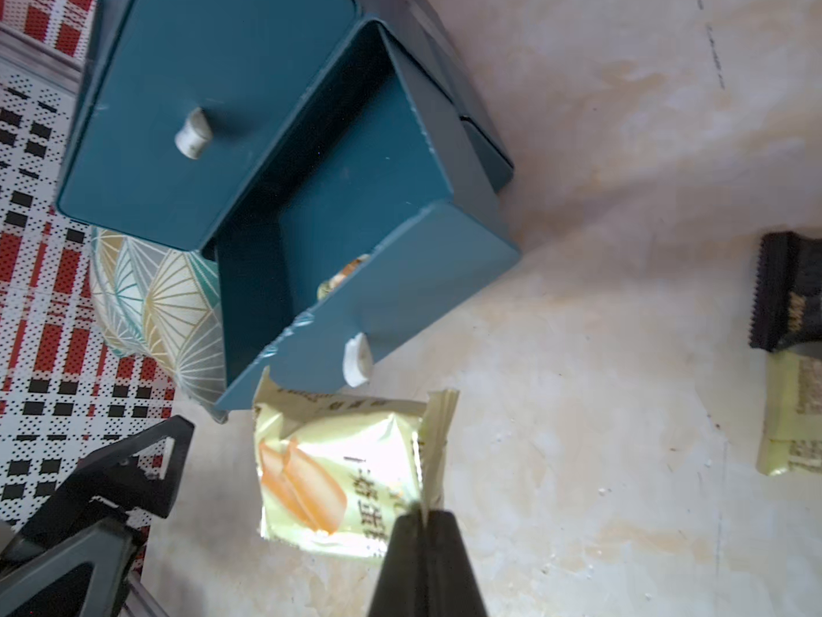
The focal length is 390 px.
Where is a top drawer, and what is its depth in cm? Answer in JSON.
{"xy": [226, 50], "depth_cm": 18.1}
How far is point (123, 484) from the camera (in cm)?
27.7
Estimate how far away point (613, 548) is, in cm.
20.8
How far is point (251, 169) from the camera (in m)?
0.233
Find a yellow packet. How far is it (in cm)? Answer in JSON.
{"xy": [349, 455], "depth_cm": 9.1}
